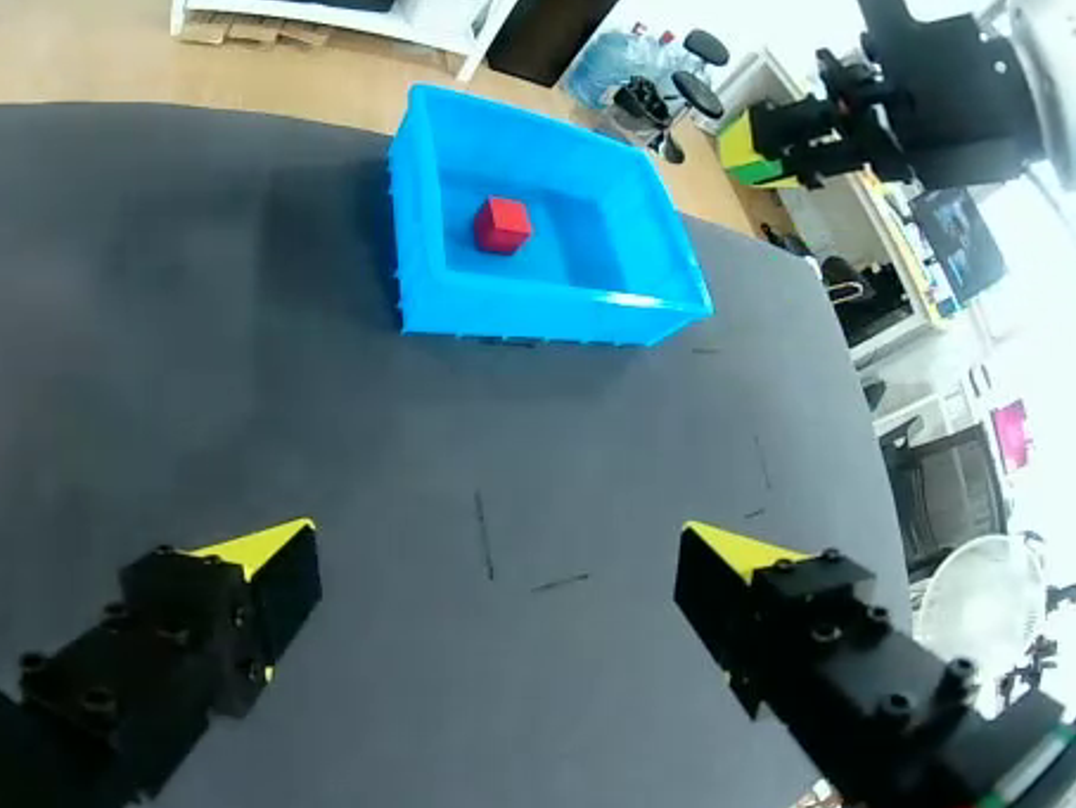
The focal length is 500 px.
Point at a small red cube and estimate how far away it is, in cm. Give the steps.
Location: (503, 223)
Opposite edges: (474, 221), (533, 231)
Span in pixels = sqrt((533 - 474)^2 + (231 - 221)^2) = 60 px
Real span ≈ 4.2 cm
Distance from the camera = focal length * real span / span in pixels = 500 * 4.2 / 60 = 35.0 cm
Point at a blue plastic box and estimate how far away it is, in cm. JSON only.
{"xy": [603, 276], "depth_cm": 41.4}
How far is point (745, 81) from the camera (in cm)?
222.9
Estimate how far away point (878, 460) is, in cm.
57.9
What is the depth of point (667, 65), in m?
1.936
